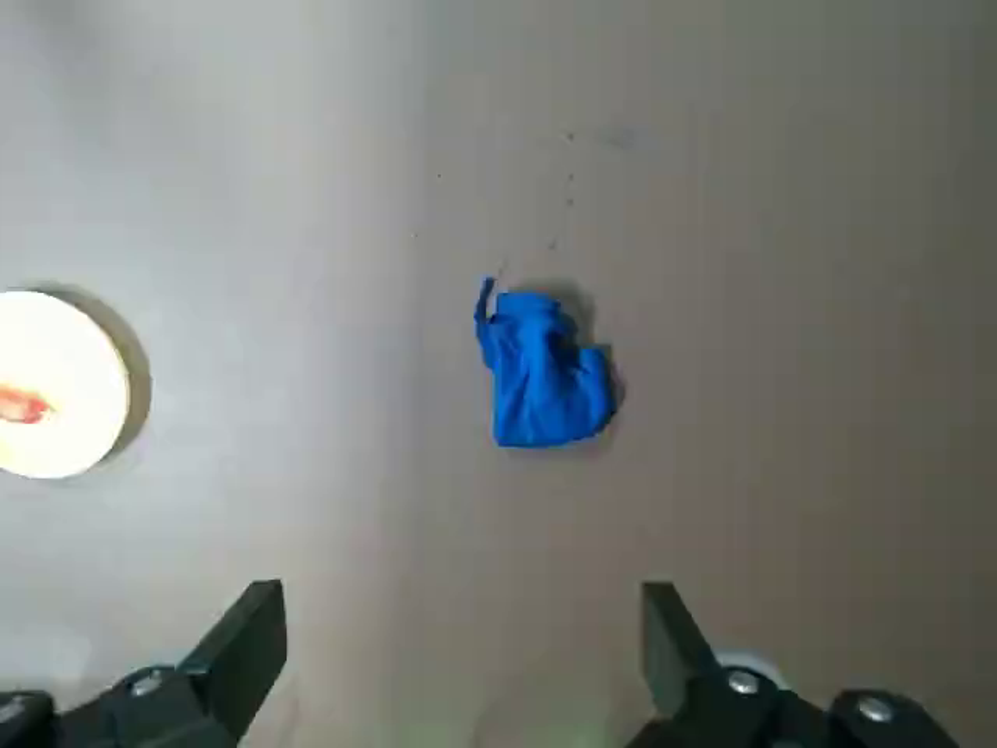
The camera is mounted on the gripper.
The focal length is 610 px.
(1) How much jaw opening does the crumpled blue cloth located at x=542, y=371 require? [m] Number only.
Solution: 0.117
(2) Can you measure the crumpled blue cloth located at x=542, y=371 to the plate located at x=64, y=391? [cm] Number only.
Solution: 47.4
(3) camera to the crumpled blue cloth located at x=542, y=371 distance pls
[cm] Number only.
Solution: 53.5
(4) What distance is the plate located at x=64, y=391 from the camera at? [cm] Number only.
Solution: 59.3
